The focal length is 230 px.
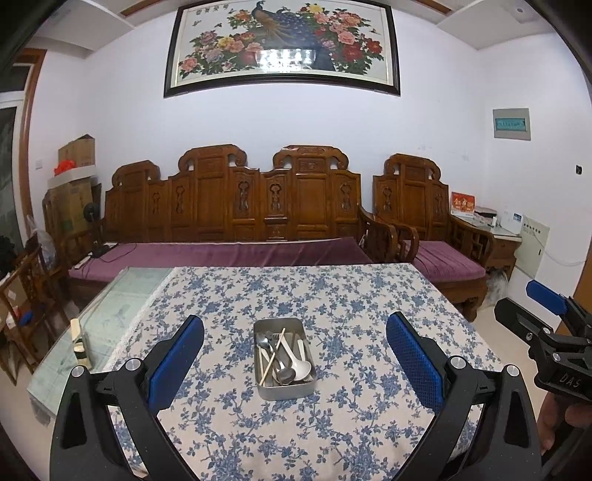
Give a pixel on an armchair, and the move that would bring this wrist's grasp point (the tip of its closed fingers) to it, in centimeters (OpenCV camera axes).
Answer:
(425, 222), offset (101.9, -26.5, 144.3)

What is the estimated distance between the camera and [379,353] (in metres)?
0.51

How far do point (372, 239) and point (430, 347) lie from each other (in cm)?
127.5

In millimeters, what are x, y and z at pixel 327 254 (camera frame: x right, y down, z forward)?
(185, 17, 1325)

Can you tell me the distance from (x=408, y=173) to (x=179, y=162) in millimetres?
1718

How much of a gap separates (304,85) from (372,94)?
505 millimetres

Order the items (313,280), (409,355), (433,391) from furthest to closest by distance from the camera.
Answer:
(313,280), (409,355), (433,391)

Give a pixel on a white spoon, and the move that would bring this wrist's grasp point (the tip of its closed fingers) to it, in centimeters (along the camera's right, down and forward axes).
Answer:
(299, 365), offset (0.9, 21.6, 33.2)

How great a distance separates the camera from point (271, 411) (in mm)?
366

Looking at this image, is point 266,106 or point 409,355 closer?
point 409,355

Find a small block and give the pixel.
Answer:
(79,342)

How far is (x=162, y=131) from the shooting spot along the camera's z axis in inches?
53.19

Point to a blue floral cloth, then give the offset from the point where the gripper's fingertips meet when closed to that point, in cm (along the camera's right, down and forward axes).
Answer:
[333,303], offset (12.2, 13.1, 58.1)

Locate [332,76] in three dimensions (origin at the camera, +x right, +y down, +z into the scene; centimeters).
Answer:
(26.4, -125.9, 126.1)

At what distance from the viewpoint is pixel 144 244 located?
1.46m

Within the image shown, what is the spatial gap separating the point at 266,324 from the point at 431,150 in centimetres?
178.5

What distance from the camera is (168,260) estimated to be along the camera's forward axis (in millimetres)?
1231

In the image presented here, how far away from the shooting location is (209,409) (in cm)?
35.4

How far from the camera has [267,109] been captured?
4.454ft

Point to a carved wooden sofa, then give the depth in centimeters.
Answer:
(236, 207), 151.4 centimeters

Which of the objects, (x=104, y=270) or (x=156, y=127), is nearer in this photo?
(x=104, y=270)

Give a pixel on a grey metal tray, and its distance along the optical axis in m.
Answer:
(285,387), 0.371 m

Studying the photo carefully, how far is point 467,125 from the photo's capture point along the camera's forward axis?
1361mm
